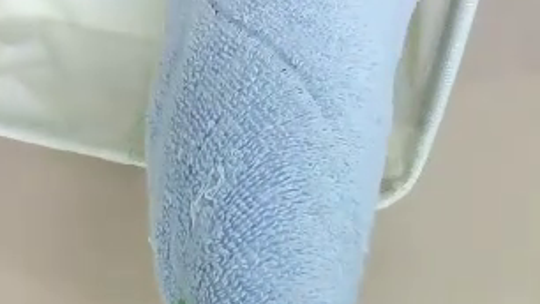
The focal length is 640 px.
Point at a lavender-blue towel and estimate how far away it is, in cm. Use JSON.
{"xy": [290, 92], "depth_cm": 14.0}
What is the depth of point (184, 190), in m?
0.140
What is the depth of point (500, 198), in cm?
44.6
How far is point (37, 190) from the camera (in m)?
0.464
